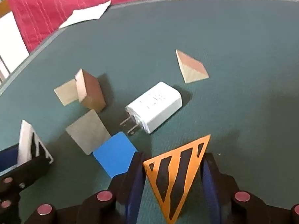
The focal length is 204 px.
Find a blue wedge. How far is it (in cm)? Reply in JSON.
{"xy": [115, 155], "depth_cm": 14.8}
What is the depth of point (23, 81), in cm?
32.3
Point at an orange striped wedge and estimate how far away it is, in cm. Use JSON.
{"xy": [178, 171], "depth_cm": 10.8}
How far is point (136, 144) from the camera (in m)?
0.18
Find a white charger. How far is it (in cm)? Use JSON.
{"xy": [155, 106], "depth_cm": 17.5}
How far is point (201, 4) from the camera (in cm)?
40.1
